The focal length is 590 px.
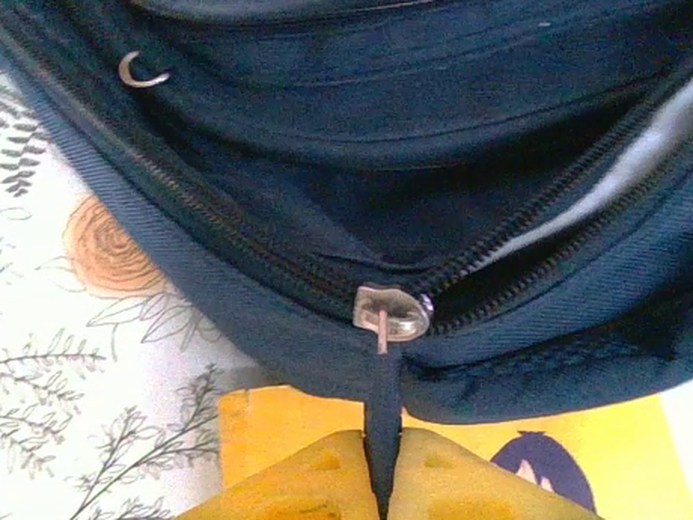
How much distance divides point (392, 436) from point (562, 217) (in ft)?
0.17

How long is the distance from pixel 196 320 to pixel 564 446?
125 millimetres

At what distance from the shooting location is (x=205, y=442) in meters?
0.18

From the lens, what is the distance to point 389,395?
0.09 m

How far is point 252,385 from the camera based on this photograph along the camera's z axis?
0.19 m

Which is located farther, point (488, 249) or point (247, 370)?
point (247, 370)

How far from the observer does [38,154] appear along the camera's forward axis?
0.20 metres

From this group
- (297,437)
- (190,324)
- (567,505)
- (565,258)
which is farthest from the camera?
(190,324)

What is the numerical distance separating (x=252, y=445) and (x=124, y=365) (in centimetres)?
4.9

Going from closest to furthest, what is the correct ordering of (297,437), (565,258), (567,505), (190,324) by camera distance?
1. (567,505)
2. (565,258)
3. (297,437)
4. (190,324)

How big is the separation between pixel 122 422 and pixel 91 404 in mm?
11

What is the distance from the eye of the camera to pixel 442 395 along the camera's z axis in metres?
0.13

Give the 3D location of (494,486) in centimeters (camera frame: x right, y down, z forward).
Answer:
(1.8, 2.8, 7.2)

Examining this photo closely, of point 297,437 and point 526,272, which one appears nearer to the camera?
point 526,272

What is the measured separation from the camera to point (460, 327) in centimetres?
11.0

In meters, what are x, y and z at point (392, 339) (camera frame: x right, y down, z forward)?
(0.008, 0.014, 0.102)

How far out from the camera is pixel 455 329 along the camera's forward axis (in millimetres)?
110

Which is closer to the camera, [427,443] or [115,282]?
[427,443]

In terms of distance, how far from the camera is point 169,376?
0.19m

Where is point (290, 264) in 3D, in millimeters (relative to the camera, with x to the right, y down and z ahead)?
(-11, 1, 113)

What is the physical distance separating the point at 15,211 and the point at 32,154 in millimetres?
22

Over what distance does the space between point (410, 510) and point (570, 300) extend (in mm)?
64

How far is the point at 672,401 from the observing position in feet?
0.70
